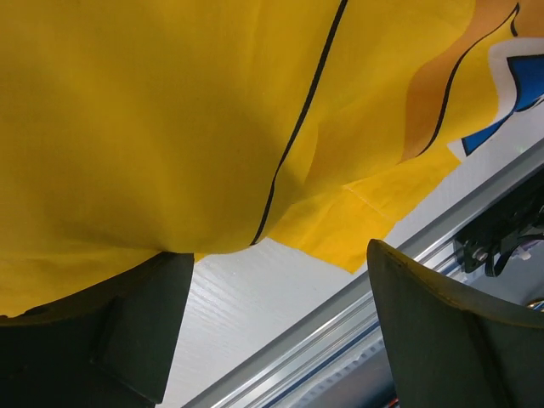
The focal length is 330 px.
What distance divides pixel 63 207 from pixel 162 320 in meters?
0.05

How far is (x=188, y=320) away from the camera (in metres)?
0.19

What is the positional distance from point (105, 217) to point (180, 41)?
0.205ft

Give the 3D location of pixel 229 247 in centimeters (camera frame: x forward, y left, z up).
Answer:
(13.6, 1.9, -1.8)

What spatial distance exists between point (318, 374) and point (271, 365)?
0.250 feet

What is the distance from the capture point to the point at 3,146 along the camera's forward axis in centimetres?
9.0

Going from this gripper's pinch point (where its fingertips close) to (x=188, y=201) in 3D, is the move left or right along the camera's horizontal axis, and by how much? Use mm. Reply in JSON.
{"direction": "left", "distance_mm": 33}

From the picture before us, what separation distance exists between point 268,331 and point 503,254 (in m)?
0.23

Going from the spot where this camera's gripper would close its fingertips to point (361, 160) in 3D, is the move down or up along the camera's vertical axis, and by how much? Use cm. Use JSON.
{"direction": "up", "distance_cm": 3.8}

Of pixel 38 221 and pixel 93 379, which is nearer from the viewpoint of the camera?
pixel 93 379

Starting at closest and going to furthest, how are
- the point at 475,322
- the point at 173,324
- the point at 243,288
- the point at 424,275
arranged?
the point at 475,322
the point at 424,275
the point at 173,324
the point at 243,288

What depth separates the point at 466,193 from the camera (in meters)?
0.24

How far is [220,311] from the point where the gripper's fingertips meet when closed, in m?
0.07

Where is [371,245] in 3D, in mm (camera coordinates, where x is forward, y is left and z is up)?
(140, -40, -17)

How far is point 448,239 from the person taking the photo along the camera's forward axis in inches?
10.68

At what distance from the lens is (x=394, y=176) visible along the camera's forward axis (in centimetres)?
18.3

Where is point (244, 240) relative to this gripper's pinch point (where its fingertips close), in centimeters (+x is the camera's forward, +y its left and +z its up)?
(-1.4, 1.4, 0.4)

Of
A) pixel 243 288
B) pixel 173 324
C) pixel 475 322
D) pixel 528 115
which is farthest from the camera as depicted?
pixel 528 115

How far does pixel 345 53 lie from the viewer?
0.383ft

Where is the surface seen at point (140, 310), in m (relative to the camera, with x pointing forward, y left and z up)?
(0.094, 0.039, -0.030)

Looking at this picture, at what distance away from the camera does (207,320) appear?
0.645 ft

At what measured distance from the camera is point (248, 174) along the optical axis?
12.0cm

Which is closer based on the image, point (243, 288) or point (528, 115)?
point (243, 288)

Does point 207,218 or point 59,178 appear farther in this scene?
point 207,218

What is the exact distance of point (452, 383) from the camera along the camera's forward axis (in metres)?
0.07

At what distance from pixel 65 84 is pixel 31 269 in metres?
0.07

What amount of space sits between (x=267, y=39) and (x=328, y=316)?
21.8cm
